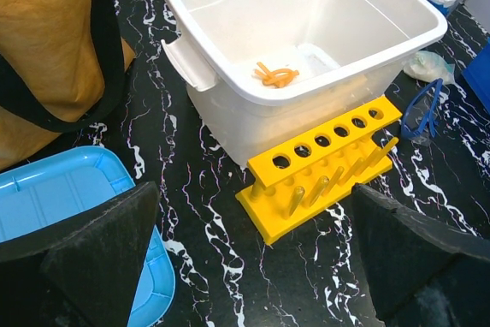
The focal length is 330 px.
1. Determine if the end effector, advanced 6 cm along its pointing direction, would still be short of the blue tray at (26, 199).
yes
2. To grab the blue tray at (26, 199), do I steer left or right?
left
